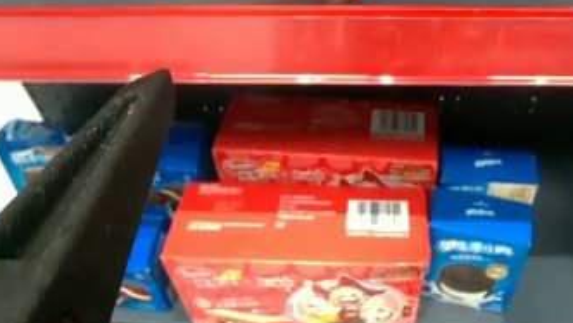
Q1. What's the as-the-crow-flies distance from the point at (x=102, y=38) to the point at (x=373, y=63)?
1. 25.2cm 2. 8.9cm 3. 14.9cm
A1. 3.

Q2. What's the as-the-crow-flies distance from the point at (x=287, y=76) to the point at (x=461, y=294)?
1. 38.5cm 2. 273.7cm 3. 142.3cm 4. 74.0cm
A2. 1.

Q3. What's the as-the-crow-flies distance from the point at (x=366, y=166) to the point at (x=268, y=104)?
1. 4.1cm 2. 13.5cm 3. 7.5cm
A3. 2.

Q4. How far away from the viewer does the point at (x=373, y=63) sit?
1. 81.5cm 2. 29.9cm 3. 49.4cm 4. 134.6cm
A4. 2.

